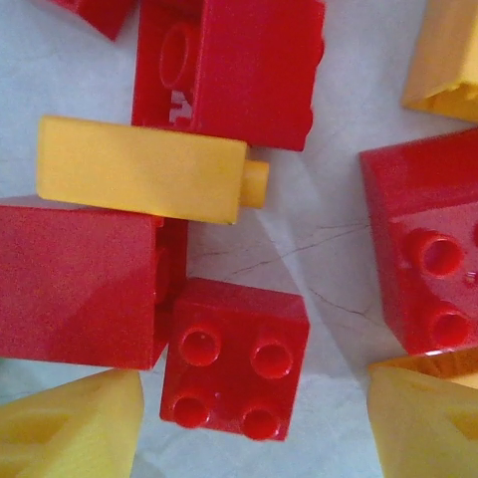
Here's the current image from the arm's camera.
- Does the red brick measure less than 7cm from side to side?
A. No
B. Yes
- B
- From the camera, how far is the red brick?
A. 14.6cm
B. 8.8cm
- B
